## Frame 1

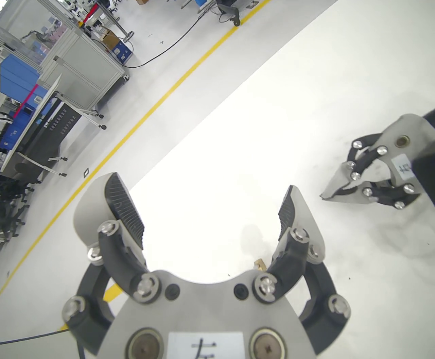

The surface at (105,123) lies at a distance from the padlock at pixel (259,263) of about 9.2 feet.
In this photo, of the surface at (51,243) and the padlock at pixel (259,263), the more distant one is the surface at (51,243).
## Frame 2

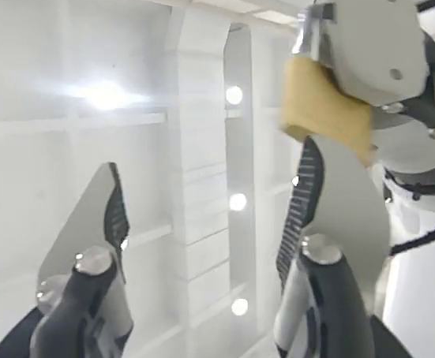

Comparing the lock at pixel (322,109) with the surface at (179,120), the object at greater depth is the surface at (179,120).
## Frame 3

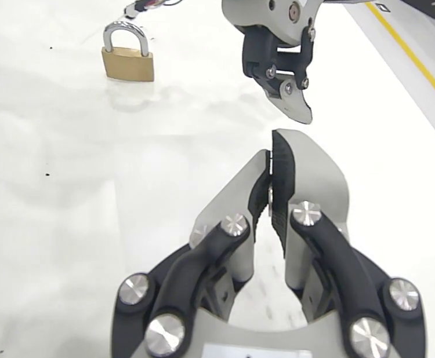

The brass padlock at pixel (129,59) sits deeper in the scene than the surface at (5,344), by 0.3 feet.
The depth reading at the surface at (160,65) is 1.0 feet.
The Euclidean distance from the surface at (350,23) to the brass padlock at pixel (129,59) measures 1.2 feet.
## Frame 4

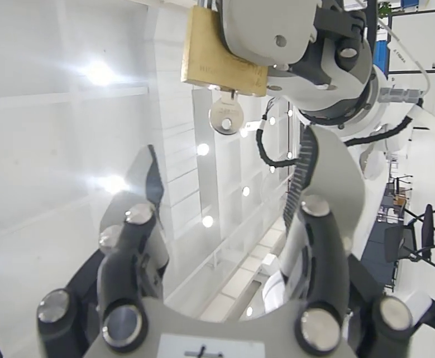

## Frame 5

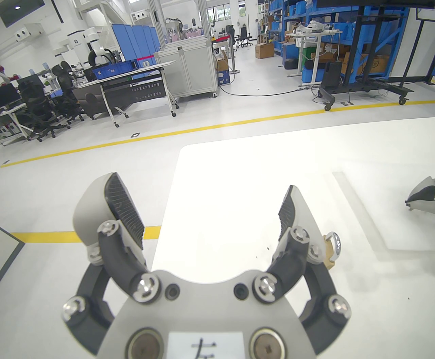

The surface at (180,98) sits 10.5 feet from the camera.
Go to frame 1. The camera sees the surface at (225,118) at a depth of 1.4 feet.
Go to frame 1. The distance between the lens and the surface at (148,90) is 6.8 feet.
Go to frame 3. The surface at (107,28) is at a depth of 0.8 feet.
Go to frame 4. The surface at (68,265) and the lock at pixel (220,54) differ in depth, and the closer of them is the lock at pixel (220,54).
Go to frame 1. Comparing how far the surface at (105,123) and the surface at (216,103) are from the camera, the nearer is the surface at (216,103).
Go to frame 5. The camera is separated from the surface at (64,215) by 4.8 feet.
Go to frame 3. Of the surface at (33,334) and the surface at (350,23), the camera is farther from the surface at (350,23).
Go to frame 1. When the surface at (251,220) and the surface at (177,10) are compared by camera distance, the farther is the surface at (177,10).
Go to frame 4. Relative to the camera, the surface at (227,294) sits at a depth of 21.3 feet.
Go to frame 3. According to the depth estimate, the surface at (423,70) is 5.4 feet from the camera.
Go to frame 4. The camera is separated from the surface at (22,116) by 12.1 feet.
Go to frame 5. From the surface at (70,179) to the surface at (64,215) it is 2.0 feet.
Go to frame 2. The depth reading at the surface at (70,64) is 14.1 feet.
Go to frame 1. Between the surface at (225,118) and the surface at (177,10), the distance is 11.6 feet.
